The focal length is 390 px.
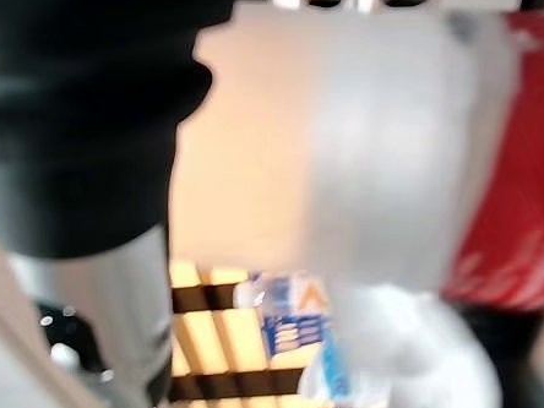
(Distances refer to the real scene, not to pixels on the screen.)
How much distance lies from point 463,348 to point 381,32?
0.09 meters

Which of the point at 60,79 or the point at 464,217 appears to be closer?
the point at 60,79

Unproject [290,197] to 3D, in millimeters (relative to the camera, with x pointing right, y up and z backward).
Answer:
(4, 1, -89)

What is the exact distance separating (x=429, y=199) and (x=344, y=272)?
0.03m

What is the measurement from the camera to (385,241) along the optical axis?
0.09 m

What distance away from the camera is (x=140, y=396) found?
0.09m

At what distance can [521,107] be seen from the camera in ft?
0.27

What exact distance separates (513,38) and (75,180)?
0.09 meters

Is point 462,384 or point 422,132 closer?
point 422,132

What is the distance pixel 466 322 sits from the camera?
11.7 centimetres

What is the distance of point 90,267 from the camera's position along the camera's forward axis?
0.07 meters

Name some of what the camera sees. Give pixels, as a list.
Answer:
- bottle (355, 146)

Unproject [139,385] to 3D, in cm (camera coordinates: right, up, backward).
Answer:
(-2.9, -3.9, -8.5)

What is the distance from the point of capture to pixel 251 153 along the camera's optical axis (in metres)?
0.09

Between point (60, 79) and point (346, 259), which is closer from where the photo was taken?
point (60, 79)

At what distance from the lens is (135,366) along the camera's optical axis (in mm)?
81

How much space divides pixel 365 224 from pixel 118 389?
0.07 metres

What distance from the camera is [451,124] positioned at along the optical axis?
0.08 metres
